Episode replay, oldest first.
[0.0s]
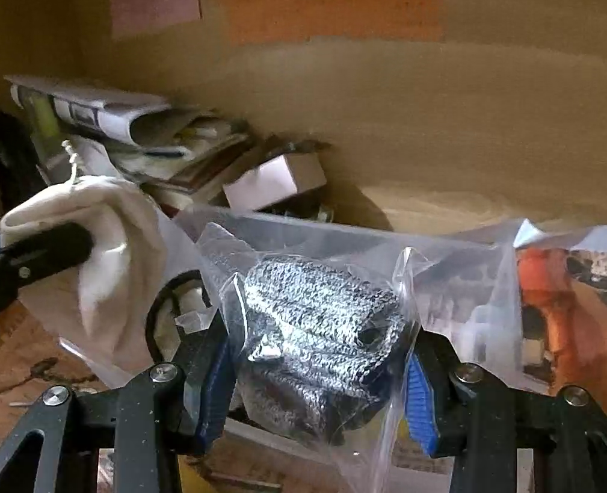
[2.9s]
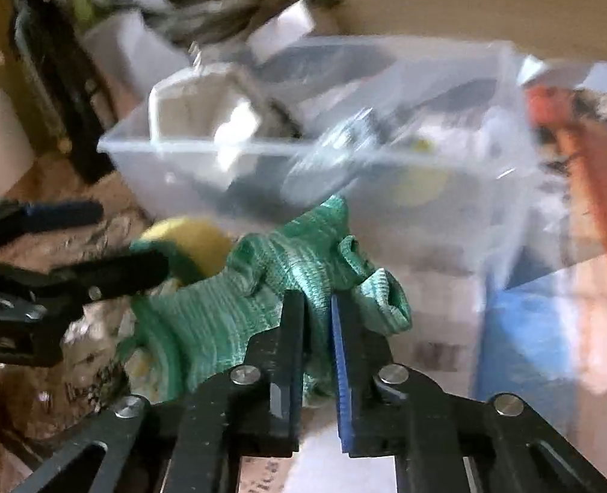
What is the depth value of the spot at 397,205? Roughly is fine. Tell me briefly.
The spot at 397,205 sits about 16 centimeters away.
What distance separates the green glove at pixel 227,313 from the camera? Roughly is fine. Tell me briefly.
I'd estimate 14 centimeters.
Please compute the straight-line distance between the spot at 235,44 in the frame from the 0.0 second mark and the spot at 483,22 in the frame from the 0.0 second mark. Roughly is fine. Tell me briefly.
They're about 23 centimeters apart.
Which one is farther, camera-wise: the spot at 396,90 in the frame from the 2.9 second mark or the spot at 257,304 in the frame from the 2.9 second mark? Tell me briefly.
I'd go with the spot at 396,90 in the frame from the 2.9 second mark.
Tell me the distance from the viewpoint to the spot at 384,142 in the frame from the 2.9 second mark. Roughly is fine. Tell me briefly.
It's about 16 centimeters away.
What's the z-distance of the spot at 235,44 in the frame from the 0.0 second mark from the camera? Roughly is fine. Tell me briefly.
Maybe 32 centimeters.
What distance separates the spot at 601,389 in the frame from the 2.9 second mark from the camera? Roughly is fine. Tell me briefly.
Close to 11 centimeters.
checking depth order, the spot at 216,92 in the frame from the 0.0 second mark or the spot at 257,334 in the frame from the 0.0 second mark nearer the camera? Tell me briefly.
That's the spot at 257,334 in the frame from the 0.0 second mark.
